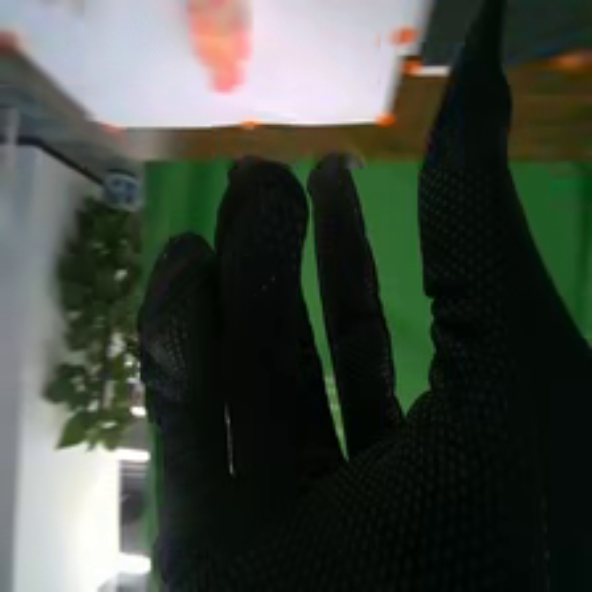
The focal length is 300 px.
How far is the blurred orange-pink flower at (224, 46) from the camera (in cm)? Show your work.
Actual span ≈ 3.8 cm
Edge pixels: (194, 46), (249, 46)
Span in the image = 249 − 194 = 55 px
Depth = focal length × actual span ÷ span in the image = 300 × 3.8 ÷ 55 = 20.7 cm
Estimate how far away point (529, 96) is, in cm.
25.3
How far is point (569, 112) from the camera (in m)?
0.27
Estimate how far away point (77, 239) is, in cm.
259.7
